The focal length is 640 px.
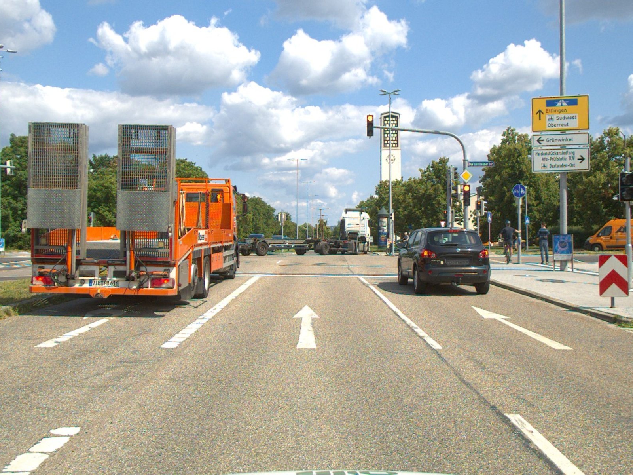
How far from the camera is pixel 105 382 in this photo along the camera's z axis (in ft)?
21.1

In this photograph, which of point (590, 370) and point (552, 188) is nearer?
point (590, 370)

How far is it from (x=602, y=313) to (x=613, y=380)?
207 inches

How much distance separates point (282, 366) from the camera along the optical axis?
7172mm

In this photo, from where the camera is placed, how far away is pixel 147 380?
6523 mm

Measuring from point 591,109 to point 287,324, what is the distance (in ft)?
54.2

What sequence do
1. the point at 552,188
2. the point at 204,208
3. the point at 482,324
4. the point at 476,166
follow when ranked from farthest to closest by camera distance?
the point at 552,188 → the point at 476,166 → the point at 204,208 → the point at 482,324

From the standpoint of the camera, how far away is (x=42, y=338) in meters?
9.08

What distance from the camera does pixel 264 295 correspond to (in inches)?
596

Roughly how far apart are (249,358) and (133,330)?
2.83m

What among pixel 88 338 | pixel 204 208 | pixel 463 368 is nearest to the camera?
pixel 463 368

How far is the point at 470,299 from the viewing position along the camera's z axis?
568 inches

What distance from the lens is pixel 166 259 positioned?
10996mm

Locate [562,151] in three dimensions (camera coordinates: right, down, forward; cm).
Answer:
(874, -291, 2274)

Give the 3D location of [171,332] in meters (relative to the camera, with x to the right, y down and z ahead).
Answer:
(-2.19, 1.37, 9.64)

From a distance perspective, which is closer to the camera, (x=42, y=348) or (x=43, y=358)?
(x=43, y=358)

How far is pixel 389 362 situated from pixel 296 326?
300 cm

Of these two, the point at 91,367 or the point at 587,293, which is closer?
the point at 91,367

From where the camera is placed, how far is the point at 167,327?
10099 mm

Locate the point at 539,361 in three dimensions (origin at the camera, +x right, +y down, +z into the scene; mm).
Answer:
(2661, 1407, 7647)

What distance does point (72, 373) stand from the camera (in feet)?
22.4

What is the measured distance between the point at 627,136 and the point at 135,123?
53505mm

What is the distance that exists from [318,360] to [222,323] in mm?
3475
